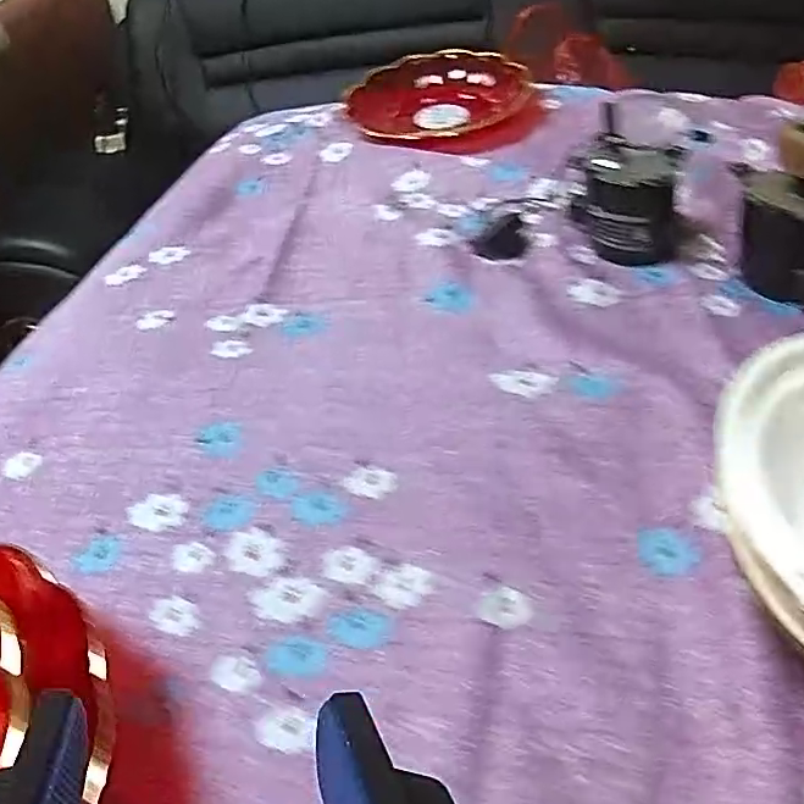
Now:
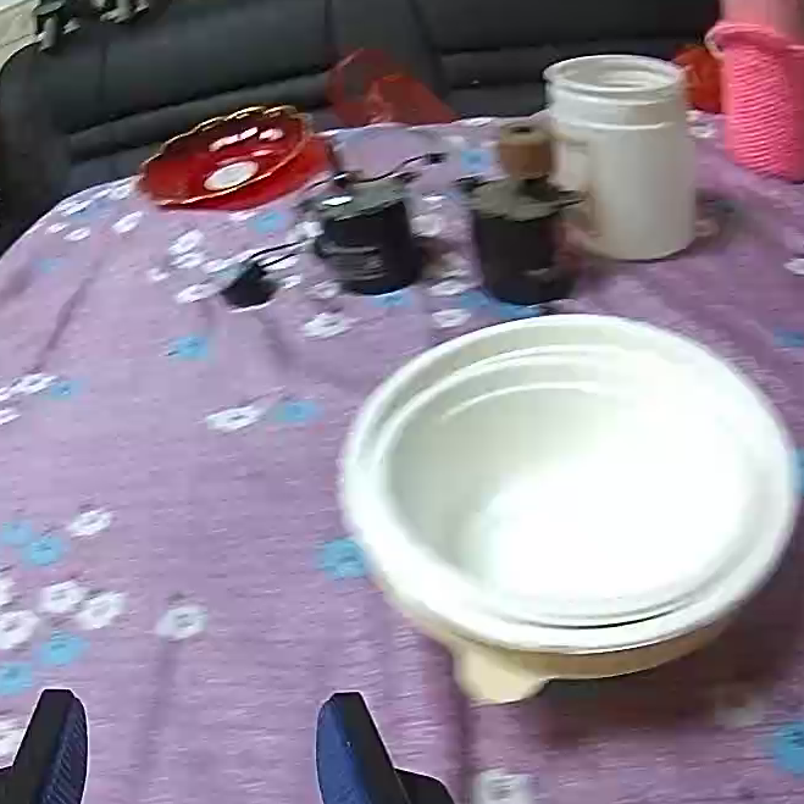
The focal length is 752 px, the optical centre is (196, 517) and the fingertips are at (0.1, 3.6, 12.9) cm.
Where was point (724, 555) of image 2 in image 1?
out of view
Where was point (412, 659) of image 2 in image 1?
[755, 671]
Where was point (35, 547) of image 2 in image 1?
[306, 504]
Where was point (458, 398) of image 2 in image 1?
[799, 402]
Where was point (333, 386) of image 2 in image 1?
[626, 362]
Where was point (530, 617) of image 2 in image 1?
out of view
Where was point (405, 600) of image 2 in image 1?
[799, 613]
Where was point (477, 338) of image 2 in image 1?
out of view
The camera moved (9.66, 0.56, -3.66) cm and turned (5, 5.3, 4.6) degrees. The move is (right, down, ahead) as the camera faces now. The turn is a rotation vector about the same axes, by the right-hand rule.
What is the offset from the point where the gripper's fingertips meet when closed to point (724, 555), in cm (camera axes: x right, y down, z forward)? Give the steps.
In image 1: out of view, so can't triangulate
Depth by eye ≈ 16.7 cm
Right of the camera ≈ 14.3 cm
Down from the camera ≈ 1.0 cm
Offset = (right, down, depth) - fingertips = (14.3, 1.0, 16.7) - (0.1, 3.6, 12.9) = (14.2, -2.6, 3.8) cm
Between the fingers? no
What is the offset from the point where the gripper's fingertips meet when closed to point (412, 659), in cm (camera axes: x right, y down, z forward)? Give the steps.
In image 1: (755, 671)
Lens distortion: too large to triangulate
Depth by eye ≈ 24.7 cm
Right of the camera ≈ 7.4 cm
Down from the camera ≈ 4.9 cm
Offset = (right, down, depth) - fingertips = (7.4, 4.9, 24.7) - (0.1, 3.6, 12.9) = (7.3, 1.3, 11.8) cm
Between the fingers? no
